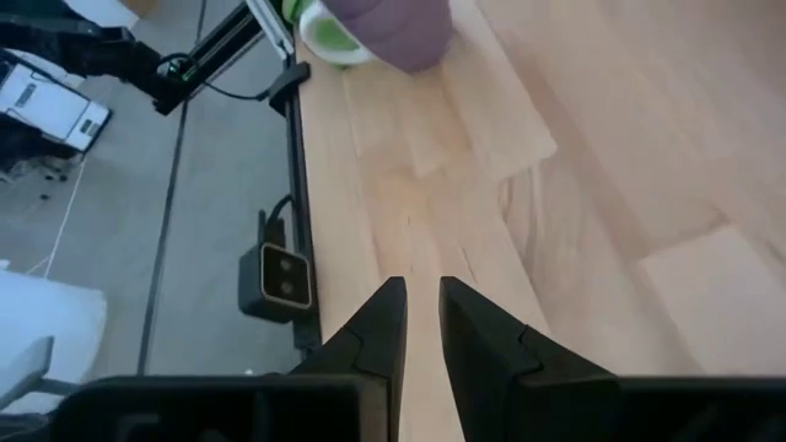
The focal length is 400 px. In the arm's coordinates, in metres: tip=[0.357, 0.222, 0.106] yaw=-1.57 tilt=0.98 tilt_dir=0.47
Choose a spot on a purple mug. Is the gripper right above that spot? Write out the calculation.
Purple mug: at (387, 28)
Spot straight below the gripper: (545, 353)
Offset right in the image ≈ -0.056 m
Offset up in the image ≈ 0.219 m
Image right, in the arm's axes = (cos(yaw), sin(yaw)) = (cos(-1.57), sin(-1.57)) = (0.001, -1.000)
Image up, in the arm's axes = (-sin(yaw), cos(yaw)) = (1.000, 0.001)
Move = offset right × image right + offset up × image up = -0.056 × (0.001, -1.000) + 0.219 × (1.000, 0.001) = (0.219, 0.056) m
New position = tip + move = (0.357, 0.222) + (0.219, 0.056) = (0.576, 0.278) m
Length of the move = √(0.219² + 0.056²) = 0.226 m
Lined up (within 0.02 m)? 0.226 ≥ 0.02, so no
